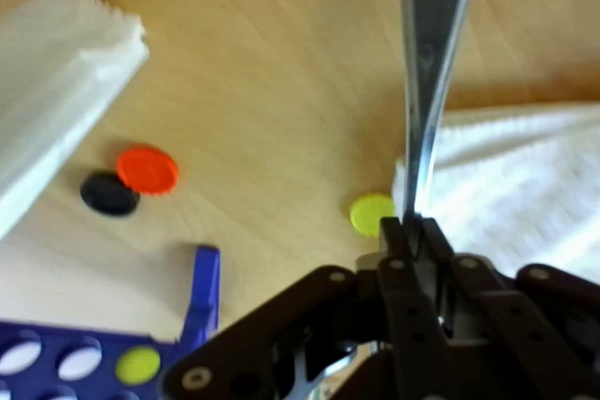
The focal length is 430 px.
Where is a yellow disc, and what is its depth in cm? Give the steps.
Location: (369, 213)
Edge pixels: (349, 214), (394, 214)
Size in the image = 394 - 349 = 45 px
True size ≈ 2.7 cm
Depth = focal length × true size / size in the image = 430 × 2.7 / 45 = 25.8 cm
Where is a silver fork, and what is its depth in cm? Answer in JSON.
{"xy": [433, 50], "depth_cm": 12.3}
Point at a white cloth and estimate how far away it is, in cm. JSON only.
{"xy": [541, 202], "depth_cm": 22.2}
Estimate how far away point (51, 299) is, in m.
0.332
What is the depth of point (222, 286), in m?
0.313
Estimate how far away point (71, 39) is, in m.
0.150
